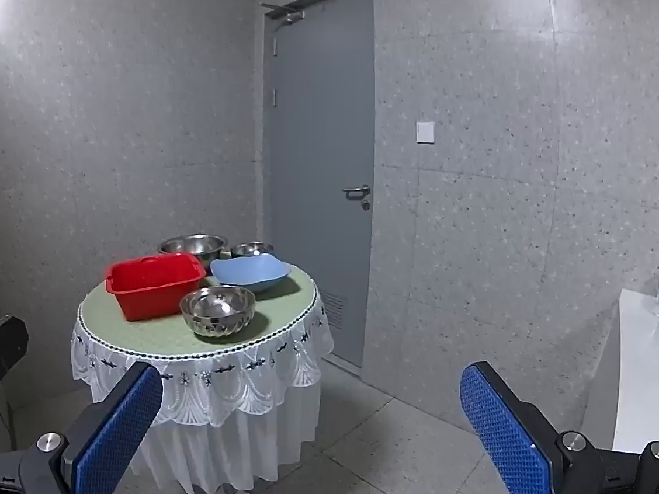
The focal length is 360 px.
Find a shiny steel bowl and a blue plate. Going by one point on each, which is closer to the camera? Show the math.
Shiny steel bowl: at (214, 312), depth ≈ 64.9 cm
Blue plate: at (256, 272), depth ≈ 85.1 cm
Comparison: 64.9 < 85.1
Answer: shiny steel bowl
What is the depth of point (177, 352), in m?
0.611
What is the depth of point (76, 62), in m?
1.294
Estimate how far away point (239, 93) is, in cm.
201.9
